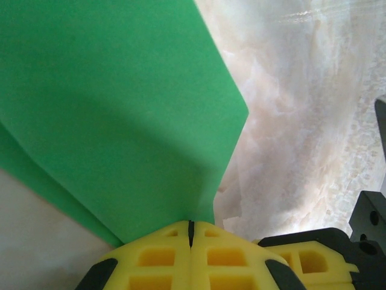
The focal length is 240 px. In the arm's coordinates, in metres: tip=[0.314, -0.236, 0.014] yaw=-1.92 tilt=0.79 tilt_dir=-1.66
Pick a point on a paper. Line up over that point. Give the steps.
Paper: pixel (120, 103)
Spot straight below the gripper: (187, 230)
Gap right in the picture ≈ -0.025 m
Gap up in the picture ≈ 0.052 m
Picture right, in the arm's axes = (cos(yaw), sin(yaw)) = (cos(-1.92), sin(-1.92)) = (-0.342, -0.940)
Picture up, in the arm's axes = (-sin(yaw), cos(yaw)) = (0.940, -0.342)
Move = gap right * picture right + gap up * picture up = -0.025 * (-0.342, -0.940) + 0.052 * (0.940, -0.342) = (0.057, 0.006) m
Goal = tip + move = (0.314, -0.236) + (0.057, 0.006) = (0.371, -0.230) m
Distance to move = sqrt(0.057^2 + 0.006^2) = 0.057 m
Lined up to begin with (within 0.02 m)? 0.057 >= 0.02, so no
